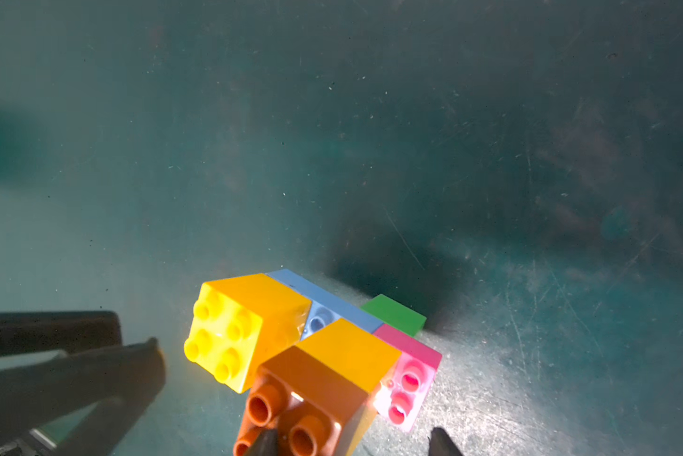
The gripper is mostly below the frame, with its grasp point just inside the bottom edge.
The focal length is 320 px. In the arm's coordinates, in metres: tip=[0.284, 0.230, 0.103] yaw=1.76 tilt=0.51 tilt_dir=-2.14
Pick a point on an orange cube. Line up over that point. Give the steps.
Orange cube: at (316, 383)
Where the gripper would land: (345, 450)
Error right in the picture: about -0.007 m
Error up in the picture: about 0.021 m
Picture right, in the arm's axes = (cos(yaw), sin(yaw)) = (cos(1.76), sin(1.76)) = (-0.188, 0.982)
Picture up, in the arm's axes = (-sin(yaw), cos(yaw)) = (-0.982, -0.188)
Move = error right * picture right + error up * picture up = -0.007 * (-0.188, 0.982) + 0.021 * (-0.982, -0.188) = (-0.019, -0.011) m
Target = tip + move = (0.284, 0.230) + (-0.019, -0.011) = (0.265, 0.219) m
Length of the move = sqrt((-0.019)^2 + (-0.011)^2) = 0.022 m
Lined up already (within 0.02 m)? 0.022 >= 0.02, so no
